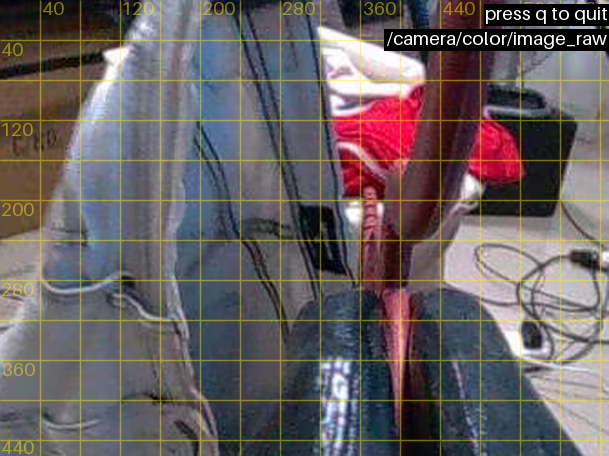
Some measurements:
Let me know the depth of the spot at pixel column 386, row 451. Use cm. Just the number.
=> 6.5
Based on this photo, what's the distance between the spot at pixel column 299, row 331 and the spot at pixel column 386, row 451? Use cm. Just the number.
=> 2.3
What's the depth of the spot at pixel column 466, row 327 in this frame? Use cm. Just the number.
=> 8.0
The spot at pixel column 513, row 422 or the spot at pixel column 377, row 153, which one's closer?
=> spot at pixel column 513, row 422
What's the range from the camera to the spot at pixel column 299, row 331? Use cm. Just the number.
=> 8.5
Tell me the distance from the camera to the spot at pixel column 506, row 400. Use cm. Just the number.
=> 6.9
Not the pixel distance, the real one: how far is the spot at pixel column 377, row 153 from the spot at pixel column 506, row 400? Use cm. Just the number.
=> 72.7
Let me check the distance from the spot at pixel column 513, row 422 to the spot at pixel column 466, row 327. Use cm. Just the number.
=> 1.6
